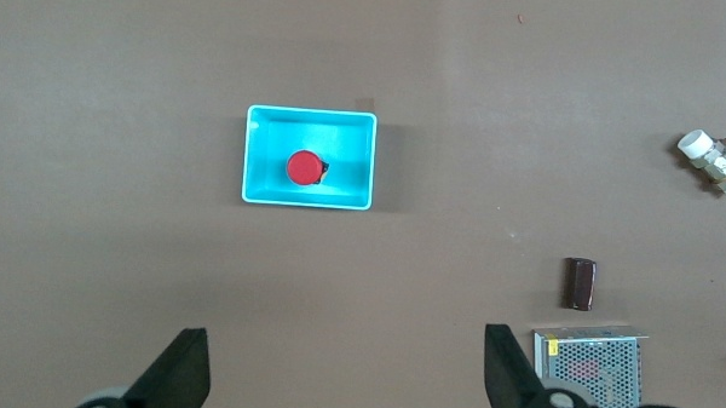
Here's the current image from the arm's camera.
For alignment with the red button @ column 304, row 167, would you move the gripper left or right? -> Left for the red button @ column 304, row 167.
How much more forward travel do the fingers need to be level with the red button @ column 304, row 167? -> 31.9 cm or so.
